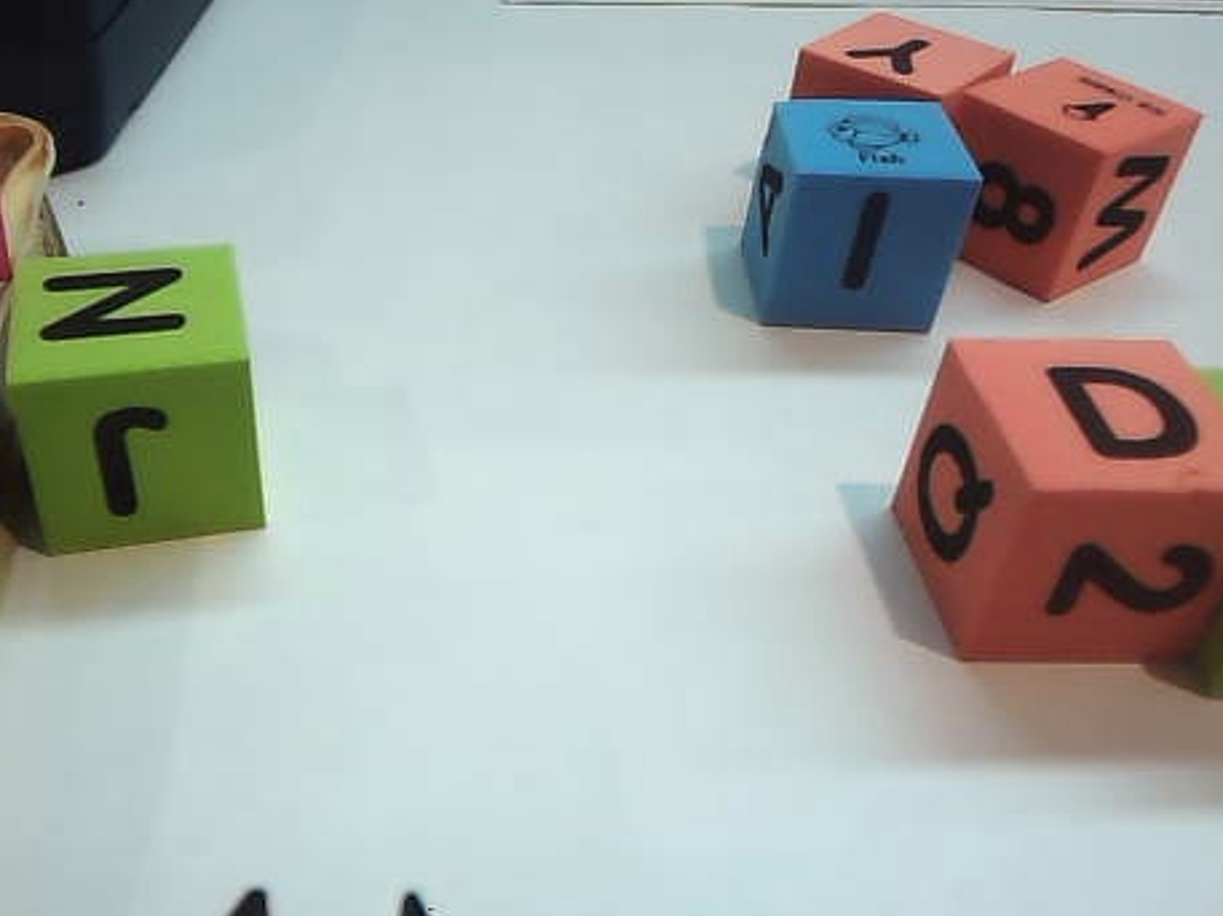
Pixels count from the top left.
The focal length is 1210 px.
**Question:** As the camera sees it, on which side, left or right, is the red-orange block at pixel (1085, 502) free to be touched without a sideways swipe also catching the green block at pixel (127, 354)? Format: JSON
**Answer:** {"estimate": "right"}

**Question:** Going to the green block at pixel (127, 354) after the red-orange block at pixel (1085, 502), would the gripper head right or left? Format: JSON
**Answer:** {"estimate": "left"}

**Question:** Using top-left origin pixel coordinates, which of the green block at pixel (127, 354) or the blue block at pixel (865, 194) has the minimum vertical coordinate? Format: JSON
**Answer:** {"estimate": "the blue block"}

**Question:** With x growing to the right, is centre_x minus the blue block at pixel (865, 194)'s x less than zero? Format: JSON
**Answer:** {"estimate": "yes"}

